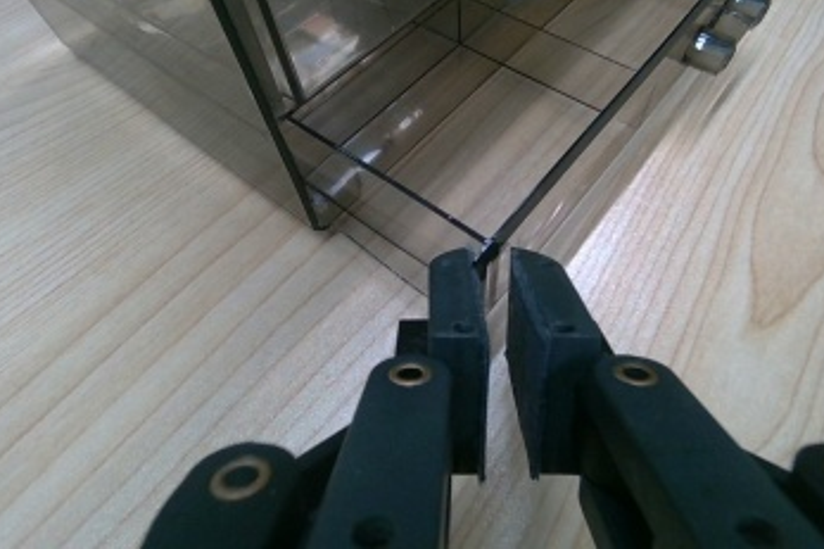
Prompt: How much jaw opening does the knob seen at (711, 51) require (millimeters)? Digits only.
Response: 12

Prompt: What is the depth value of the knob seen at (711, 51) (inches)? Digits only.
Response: 6.3

